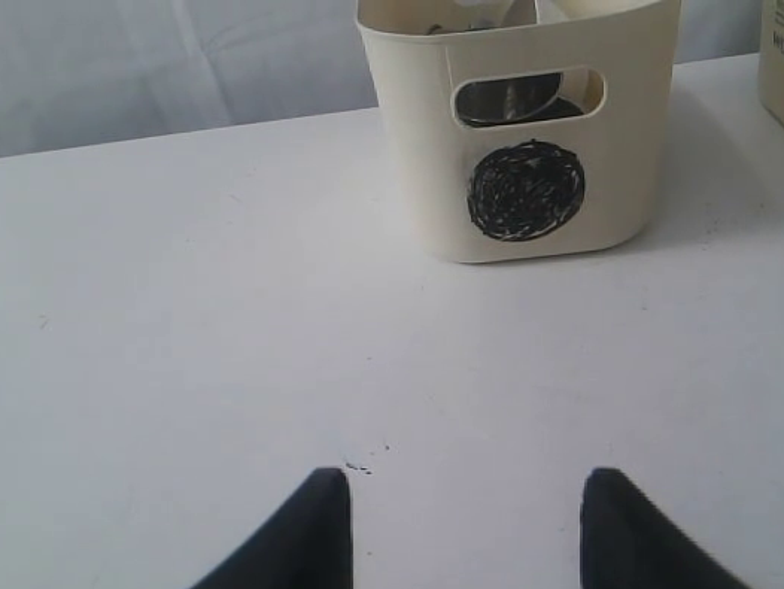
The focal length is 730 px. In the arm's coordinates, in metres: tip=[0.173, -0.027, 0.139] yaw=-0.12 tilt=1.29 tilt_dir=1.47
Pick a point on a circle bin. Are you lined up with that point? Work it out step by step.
Circle bin: pixel (543, 185)
Spot straight below the gripper: below the image
Offset right in the image: about 0.040 m
Offset up in the image: about 0.296 m
Image right, in the arm's axes = (cos(yaw), sin(yaw)) = (cos(-0.12), sin(-0.12)) = (0.993, -0.120)
Image up, in the arm's axes = (-sin(yaw), cos(yaw)) = (0.120, 0.993)
Move = offset right * image right + offset up * image up = 0.040 * (0.993, -0.120) + 0.296 * (0.120, 0.993) = (0.075, 0.289) m
Target = tip + move = (0.173, -0.027) + (0.075, 0.289) = (0.248, 0.262) m
Length of the move = sqrt(0.075^2 + 0.289^2) = 0.299 m
Lined up (within 0.02 m)? 0.299 >= 0.02, so no
